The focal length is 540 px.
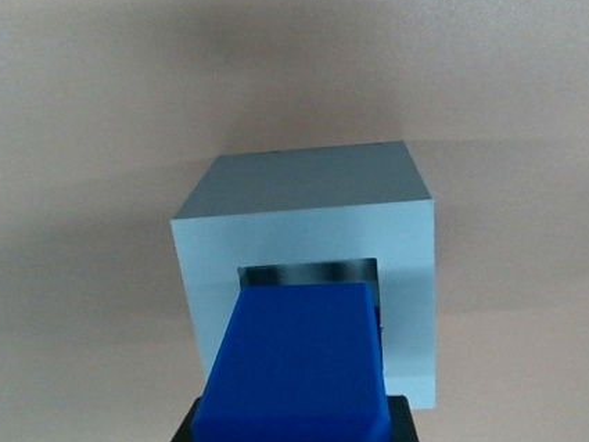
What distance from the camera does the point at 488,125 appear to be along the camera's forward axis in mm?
245

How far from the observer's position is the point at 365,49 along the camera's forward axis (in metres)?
0.24

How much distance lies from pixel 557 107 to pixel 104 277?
24.3 cm

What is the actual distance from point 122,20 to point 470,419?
0.28m

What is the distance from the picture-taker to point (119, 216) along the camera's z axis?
0.28m

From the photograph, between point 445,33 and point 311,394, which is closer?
point 311,394

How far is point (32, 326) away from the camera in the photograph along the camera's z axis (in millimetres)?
305

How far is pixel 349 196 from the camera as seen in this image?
0.19 metres

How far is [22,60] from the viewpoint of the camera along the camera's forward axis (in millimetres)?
249

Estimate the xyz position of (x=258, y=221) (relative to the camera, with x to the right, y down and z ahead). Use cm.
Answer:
(-1.2, 0.0, 18.6)

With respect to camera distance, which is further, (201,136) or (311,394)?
(201,136)

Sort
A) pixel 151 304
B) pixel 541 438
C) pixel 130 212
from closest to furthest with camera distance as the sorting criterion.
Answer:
pixel 130 212 < pixel 151 304 < pixel 541 438

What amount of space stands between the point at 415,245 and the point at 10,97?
0.649ft

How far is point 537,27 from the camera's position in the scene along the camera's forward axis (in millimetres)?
227

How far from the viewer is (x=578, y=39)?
0.23 meters

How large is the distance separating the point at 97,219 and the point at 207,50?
103 mm

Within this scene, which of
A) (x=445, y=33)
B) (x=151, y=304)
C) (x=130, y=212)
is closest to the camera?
(x=445, y=33)

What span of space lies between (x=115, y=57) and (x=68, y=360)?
6.85 inches

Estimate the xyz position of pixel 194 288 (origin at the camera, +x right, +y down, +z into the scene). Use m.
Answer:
(-0.036, 0.025, 0.199)

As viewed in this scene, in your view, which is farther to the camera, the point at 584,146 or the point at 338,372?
the point at 584,146

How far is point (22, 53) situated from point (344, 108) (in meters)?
0.15

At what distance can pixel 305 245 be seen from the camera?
18.8cm

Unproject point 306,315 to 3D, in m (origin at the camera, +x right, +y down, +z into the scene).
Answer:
(0.004, 0.029, 0.165)
